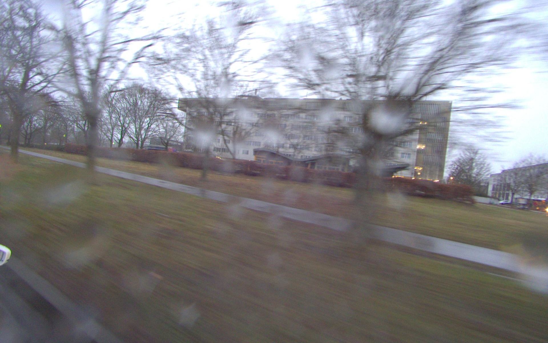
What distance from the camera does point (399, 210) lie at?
1641 centimetres

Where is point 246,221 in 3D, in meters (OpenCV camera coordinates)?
(-0.74, 1.04, 7.28)

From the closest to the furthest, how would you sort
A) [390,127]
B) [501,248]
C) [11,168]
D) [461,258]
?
[390,127] → [461,258] → [501,248] → [11,168]

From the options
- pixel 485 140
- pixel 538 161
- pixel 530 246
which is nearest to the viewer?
pixel 530 246

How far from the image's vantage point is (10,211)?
17.8 feet

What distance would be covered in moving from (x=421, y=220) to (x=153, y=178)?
16.2 m

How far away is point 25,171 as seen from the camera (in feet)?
41.6

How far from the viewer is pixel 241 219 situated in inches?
294

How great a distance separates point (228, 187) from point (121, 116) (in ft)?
25.1

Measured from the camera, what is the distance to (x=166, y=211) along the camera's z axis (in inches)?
280

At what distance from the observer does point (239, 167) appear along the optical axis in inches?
1632

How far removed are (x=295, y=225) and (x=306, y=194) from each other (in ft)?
40.7

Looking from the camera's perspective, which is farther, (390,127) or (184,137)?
(184,137)

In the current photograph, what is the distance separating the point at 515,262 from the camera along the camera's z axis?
614 cm

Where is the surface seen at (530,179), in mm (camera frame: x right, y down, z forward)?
(45631, 4, 50417)

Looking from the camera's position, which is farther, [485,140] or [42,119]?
[42,119]

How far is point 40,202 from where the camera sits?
6.43 m

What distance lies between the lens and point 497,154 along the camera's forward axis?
11862 millimetres

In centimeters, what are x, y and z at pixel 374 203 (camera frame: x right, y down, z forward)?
(190, 44, 539)

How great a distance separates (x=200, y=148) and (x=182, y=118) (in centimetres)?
3000

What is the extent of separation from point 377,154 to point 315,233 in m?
2.55

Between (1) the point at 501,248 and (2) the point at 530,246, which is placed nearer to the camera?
(1) the point at 501,248

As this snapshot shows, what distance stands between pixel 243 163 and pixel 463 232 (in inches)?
1227
